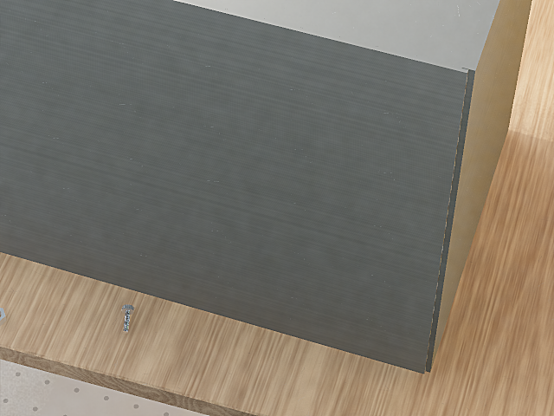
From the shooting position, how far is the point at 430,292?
1.347m

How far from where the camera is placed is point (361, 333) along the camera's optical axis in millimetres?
1439

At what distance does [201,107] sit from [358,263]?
0.211m

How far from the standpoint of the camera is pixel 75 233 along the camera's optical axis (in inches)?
57.76

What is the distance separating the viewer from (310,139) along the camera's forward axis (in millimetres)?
1232

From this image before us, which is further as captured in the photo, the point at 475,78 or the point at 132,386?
the point at 132,386

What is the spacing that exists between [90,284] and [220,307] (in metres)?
0.135

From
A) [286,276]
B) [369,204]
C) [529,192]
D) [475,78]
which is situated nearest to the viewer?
[475,78]

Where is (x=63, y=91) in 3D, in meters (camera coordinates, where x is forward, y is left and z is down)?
(1.291, 0.178, -0.097)

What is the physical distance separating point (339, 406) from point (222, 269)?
16.9 centimetres

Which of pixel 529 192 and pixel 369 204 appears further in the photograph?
pixel 529 192

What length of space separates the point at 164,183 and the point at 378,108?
25.5 centimetres

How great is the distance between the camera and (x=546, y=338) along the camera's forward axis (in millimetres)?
1482

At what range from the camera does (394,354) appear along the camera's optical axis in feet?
4.753

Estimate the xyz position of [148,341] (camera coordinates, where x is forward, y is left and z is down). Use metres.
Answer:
(1.483, 0.123, 0.127)

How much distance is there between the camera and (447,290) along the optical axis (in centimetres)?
140.5

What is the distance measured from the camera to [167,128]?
1.284 m

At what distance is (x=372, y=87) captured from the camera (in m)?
1.157

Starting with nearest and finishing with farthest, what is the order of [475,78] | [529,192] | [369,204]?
[475,78], [369,204], [529,192]

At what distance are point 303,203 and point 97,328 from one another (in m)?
0.296

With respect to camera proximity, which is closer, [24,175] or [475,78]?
[475,78]

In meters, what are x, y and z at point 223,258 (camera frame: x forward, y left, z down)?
(1.415, 0.049, 0.046)

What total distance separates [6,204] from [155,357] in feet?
0.662
